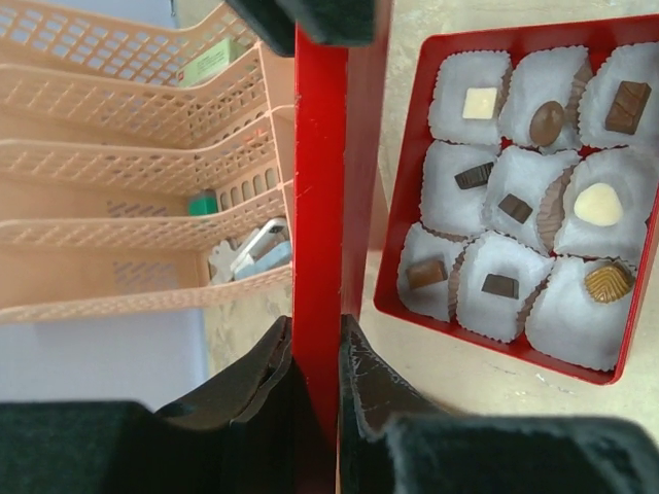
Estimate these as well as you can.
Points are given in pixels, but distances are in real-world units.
The segment joining the spot at pixel (x=282, y=214) and the spot at pixel (x=417, y=113) has a length of 8.3 inches.
The segment joining the spot at pixel (x=585, y=79) and the spot at pixel (x=461, y=189) has a length of 5.1 inches.
The segment joining the spot at pixel (x=584, y=31) and the spot at pixel (x=8, y=135) has a length of 22.4 inches.
The distance from the camera to the spot at pixel (x=417, y=113) is 15.9 inches.
Of the spot at pixel (x=584, y=31) and the spot at pixel (x=8, y=135), the one sitting further away is the spot at pixel (x=8, y=135).
Looking through the camera, the spot at pixel (x=270, y=389) is about 3.3 inches away.
Looking at the spot at pixel (x=585, y=79) and the spot at pixel (x=461, y=189), the one further back is the spot at pixel (x=461, y=189).
In this image, the depth of the spot at pixel (x=282, y=214) is roughly 21.3 inches.
